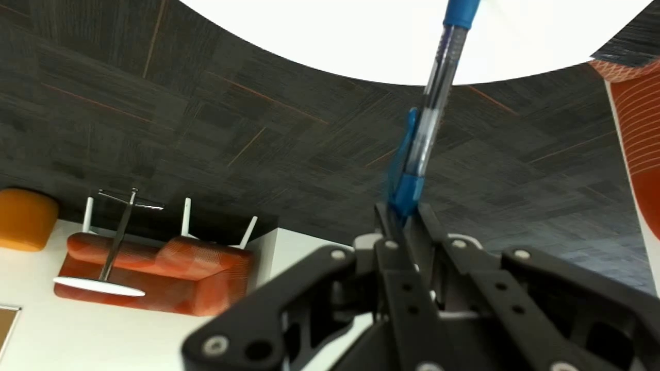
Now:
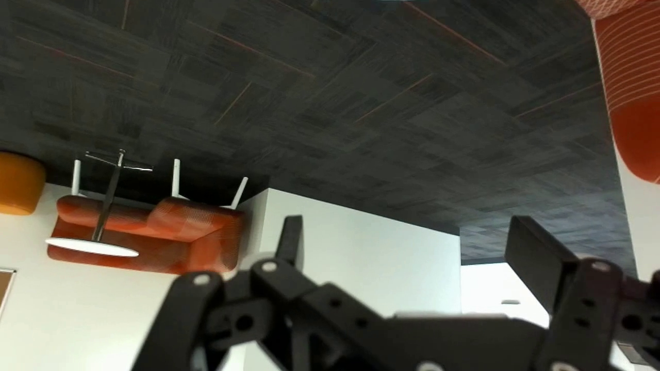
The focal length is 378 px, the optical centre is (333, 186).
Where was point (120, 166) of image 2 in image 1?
[132, 204]
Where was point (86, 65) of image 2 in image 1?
[106, 110]
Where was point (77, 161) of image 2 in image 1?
[90, 198]
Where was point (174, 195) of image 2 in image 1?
[184, 234]
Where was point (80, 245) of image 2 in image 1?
[87, 283]
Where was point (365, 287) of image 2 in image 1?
hidden
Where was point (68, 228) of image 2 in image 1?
[76, 266]
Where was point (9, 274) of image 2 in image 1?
[14, 312]
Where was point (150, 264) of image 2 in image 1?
[156, 303]
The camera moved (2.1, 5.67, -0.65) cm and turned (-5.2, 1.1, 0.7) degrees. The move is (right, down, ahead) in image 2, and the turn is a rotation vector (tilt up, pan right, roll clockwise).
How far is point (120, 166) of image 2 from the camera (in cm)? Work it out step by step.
In image 1: (132, 204)
Lens distortion: small
With the camera's turn undone = (132, 204) rotated by (5.2, -1.1, -0.7) degrees = (123, 172)
Disparity in y = 172 - 166 = 6 px, too small to triangulate
Depth ≈ 336.6 cm
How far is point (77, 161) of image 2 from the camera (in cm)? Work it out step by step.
In image 1: (90, 198)
Lens distortion: small
With the camera's turn undone = (90, 198) rotated by (5.2, -1.1, -0.7) degrees = (79, 167)
Disparity in y = 167 - 161 = 6 px, too small to triangulate
Depth ≈ 347.2 cm
